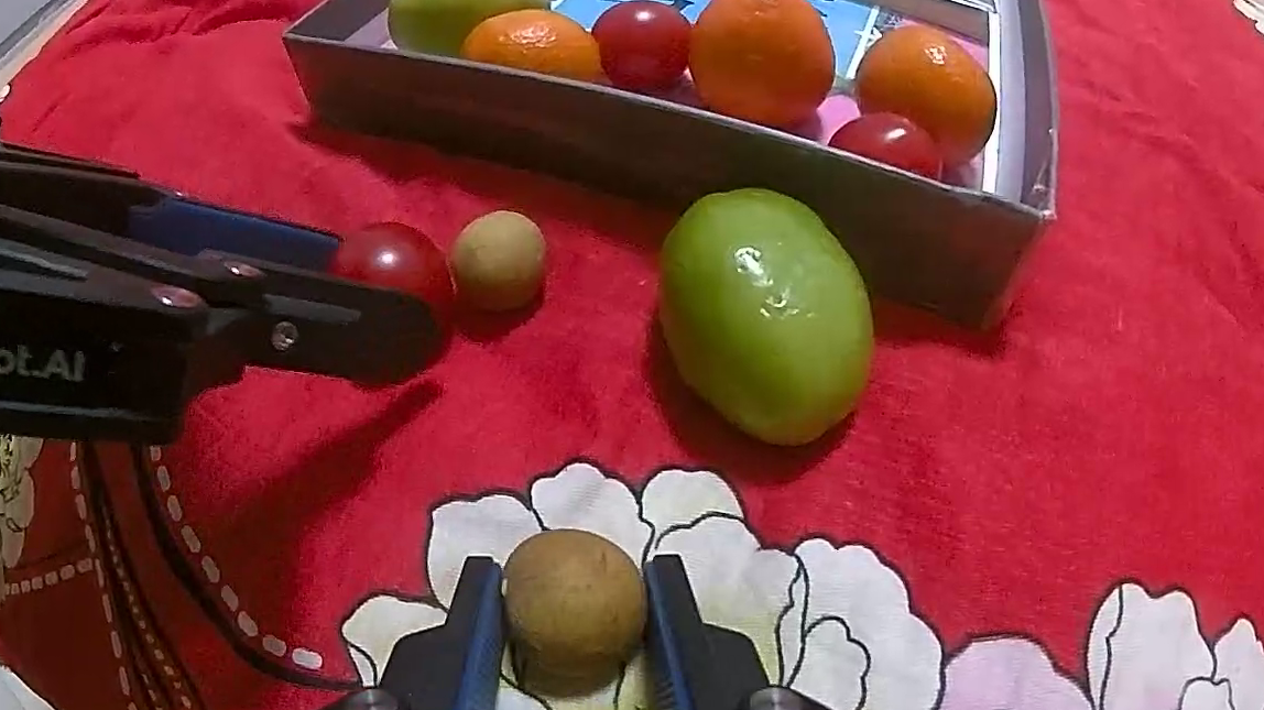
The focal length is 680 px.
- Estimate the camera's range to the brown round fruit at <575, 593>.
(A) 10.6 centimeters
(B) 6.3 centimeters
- A
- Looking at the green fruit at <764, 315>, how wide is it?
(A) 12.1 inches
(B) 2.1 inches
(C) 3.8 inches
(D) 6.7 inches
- B
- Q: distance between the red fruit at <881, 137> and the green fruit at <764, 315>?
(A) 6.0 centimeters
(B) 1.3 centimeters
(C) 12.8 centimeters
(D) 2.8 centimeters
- A
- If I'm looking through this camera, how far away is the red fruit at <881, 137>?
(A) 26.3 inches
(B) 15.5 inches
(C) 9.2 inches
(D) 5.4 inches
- D
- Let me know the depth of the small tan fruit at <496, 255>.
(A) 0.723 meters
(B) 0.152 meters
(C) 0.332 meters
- B
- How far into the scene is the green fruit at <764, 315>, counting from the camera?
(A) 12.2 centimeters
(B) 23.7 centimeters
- A
